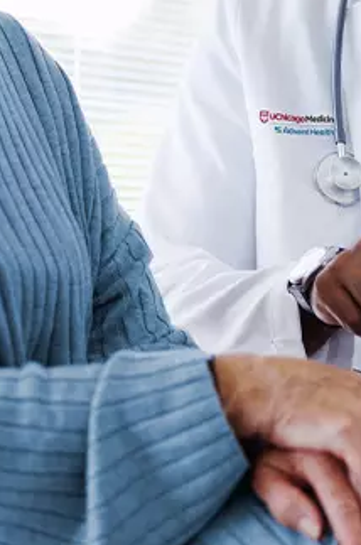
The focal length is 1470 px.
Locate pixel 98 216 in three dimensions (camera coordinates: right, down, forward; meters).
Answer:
(-0.08, -0.05, 1.38)

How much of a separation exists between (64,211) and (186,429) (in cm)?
34

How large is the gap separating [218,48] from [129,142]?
0.72 m

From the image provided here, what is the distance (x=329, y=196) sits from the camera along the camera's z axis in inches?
70.0

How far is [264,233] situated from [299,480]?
818mm

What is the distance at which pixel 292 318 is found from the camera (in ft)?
5.40

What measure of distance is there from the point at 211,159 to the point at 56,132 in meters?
0.51

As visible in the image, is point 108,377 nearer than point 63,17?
Yes

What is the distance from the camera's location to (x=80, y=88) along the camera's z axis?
8.22 feet

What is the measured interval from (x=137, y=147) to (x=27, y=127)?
132 centimetres

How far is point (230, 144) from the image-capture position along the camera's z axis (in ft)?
6.07

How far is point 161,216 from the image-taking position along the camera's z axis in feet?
6.03

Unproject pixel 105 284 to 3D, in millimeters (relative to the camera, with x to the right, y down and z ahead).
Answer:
(-70, 11, 1374)

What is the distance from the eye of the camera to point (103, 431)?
38.9 inches

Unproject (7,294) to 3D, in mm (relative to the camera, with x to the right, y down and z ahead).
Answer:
(-135, 17, 1160)

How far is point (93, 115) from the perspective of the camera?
2536 millimetres

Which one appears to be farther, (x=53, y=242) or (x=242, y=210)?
(x=242, y=210)

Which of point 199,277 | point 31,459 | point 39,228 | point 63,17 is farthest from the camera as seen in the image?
point 63,17

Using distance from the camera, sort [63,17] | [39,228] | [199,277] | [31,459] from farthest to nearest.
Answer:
[63,17] > [199,277] > [39,228] > [31,459]

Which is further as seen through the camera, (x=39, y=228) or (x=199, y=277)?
(x=199, y=277)

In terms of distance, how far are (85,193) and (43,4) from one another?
1098 mm

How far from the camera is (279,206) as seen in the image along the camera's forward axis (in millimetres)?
1786

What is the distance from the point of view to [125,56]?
2.58 m
